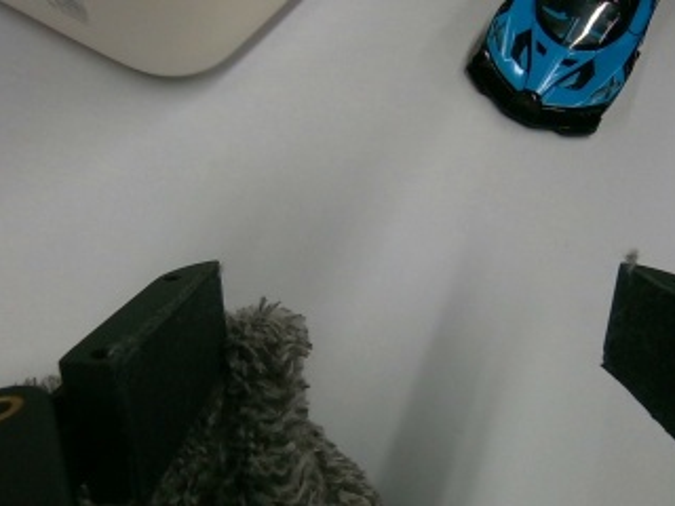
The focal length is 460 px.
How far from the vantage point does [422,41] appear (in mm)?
230

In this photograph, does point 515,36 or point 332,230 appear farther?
point 515,36

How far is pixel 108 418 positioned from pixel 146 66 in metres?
0.188

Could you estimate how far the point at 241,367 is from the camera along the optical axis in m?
0.094

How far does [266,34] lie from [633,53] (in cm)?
17.6

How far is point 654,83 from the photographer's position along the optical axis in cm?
22.6

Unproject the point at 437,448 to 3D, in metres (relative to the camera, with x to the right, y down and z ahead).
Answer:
(0.033, 0.065, 0.149)

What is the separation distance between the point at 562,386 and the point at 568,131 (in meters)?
0.121

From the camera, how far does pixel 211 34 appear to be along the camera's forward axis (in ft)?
0.729

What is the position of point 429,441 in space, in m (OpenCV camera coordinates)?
(0.031, 0.063, 0.149)

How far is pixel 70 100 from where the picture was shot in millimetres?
204

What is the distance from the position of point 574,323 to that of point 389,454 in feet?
0.284

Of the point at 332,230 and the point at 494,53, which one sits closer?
the point at 332,230

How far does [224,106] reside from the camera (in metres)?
0.206

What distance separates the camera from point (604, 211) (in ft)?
0.627

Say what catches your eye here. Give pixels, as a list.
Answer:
- grey fuzzy cloth (266, 420)

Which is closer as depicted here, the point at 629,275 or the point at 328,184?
the point at 629,275

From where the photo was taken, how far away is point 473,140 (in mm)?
204
